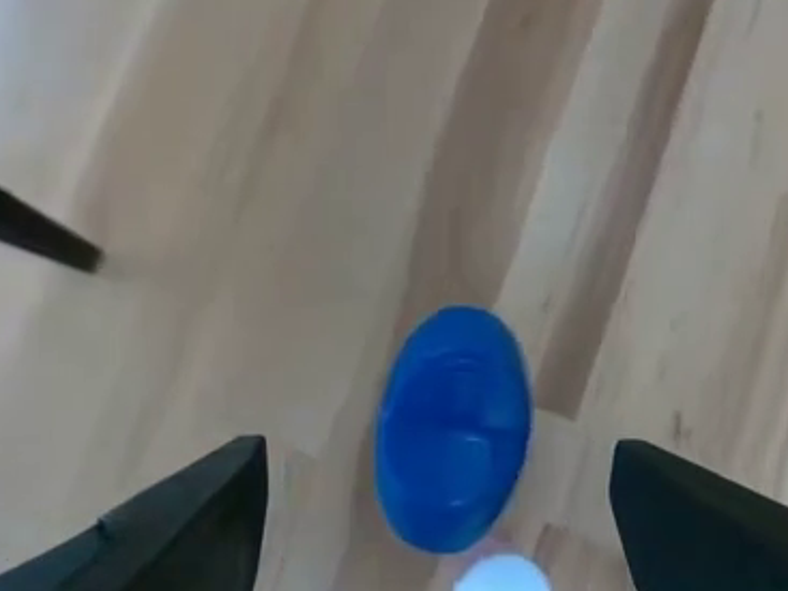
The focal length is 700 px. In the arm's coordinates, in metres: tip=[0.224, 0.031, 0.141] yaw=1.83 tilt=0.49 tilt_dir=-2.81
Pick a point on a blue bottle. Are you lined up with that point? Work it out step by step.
Blue bottle: at (454, 428)
Where the gripper would land: (442, 464)
Offset right in the picture: about 0.004 m
Offset up in the picture: about 0.009 m
Picture right, in the arm's axes = (cos(yaw), sin(yaw)) = (cos(1.83), sin(1.83)) = (-0.256, 0.967)
Picture up, in the arm's axes = (-sin(yaw), cos(yaw)) = (-0.967, -0.256)
Move = offset right * picture right + offset up * picture up = 0.004 * (-0.256, 0.967) + 0.009 * (-0.967, -0.256) = (-0.010, 0.002) m
Target = tip + move = (0.224, 0.031) + (-0.010, 0.002) = (0.214, 0.033) m
Length of the move = sqrt((-0.010)^2 + 0.002^2) = 0.010 m
Lined up (within 0.02 m)? 0.010 < 0.02, so yes
